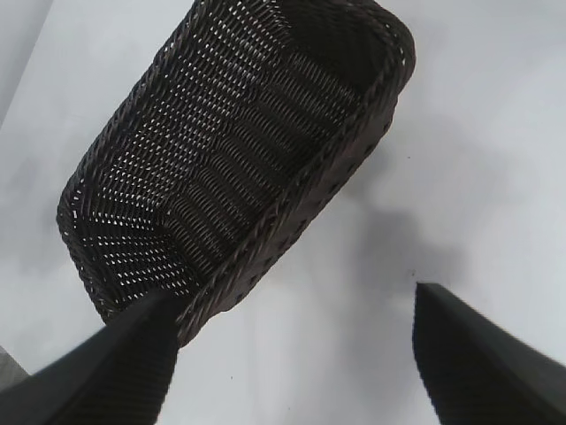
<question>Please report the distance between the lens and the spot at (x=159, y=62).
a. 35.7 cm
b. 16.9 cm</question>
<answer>a</answer>
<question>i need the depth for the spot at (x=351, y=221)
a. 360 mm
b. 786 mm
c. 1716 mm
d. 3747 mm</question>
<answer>a</answer>
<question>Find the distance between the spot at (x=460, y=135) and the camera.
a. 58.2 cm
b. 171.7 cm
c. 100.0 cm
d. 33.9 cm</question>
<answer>d</answer>
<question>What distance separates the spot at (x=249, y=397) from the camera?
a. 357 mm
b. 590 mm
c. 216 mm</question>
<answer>a</answer>
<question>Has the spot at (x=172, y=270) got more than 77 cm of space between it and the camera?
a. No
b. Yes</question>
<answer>a</answer>
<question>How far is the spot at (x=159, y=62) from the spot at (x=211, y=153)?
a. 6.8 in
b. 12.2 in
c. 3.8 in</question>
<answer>c</answer>
